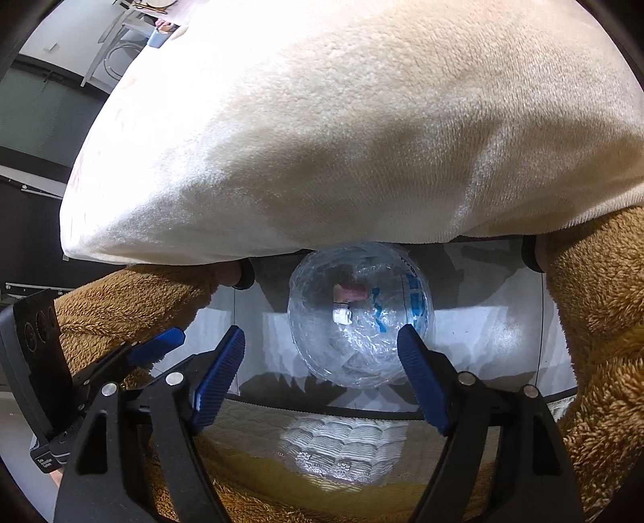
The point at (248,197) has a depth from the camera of fourteen centimetres.
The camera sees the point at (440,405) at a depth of seven centimetres.
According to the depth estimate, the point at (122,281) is twenty-eight centimetres from the camera.
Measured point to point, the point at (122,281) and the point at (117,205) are seventeen centimetres apart.
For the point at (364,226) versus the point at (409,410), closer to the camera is the point at (364,226).
